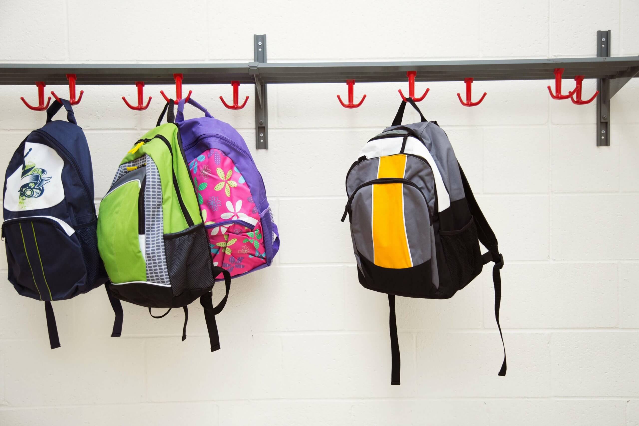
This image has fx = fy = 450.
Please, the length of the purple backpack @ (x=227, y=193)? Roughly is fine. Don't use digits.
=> fifty-one centimetres
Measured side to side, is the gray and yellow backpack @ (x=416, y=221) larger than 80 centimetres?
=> no
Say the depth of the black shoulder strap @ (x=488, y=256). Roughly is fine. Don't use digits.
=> one hundred twenty-nine centimetres
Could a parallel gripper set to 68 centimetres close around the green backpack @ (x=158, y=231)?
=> yes
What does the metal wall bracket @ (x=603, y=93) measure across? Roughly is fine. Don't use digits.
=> four centimetres
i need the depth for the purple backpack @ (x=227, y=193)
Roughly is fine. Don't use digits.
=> one hundred twenty-four centimetres
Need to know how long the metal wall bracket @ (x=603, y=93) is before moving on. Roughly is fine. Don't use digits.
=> thirty-seven centimetres
